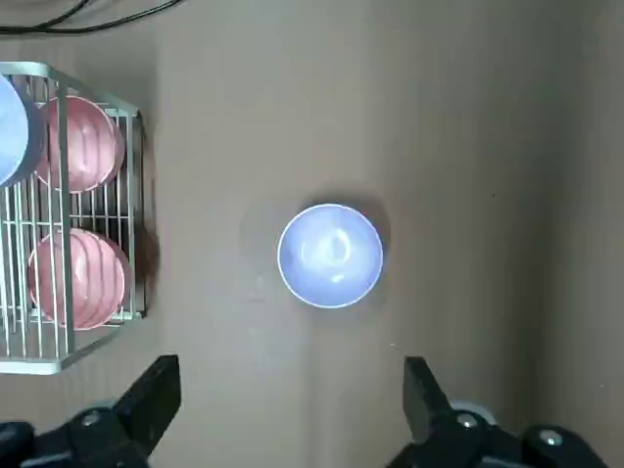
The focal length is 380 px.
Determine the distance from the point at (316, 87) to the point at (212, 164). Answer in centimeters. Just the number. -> 18.3
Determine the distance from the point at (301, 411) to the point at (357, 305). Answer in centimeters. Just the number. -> 18.2
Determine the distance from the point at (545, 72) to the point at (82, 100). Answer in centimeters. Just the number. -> 59.5
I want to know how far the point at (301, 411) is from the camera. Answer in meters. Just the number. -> 0.564
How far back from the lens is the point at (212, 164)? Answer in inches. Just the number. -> 21.4
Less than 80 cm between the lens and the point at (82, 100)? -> yes
